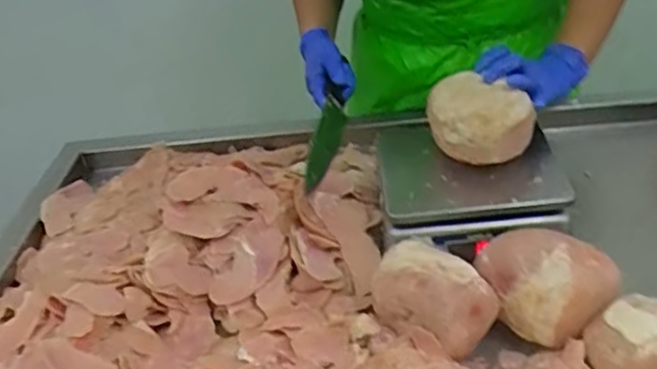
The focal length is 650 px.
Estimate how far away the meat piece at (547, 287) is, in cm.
71.2
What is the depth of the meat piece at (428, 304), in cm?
70.9
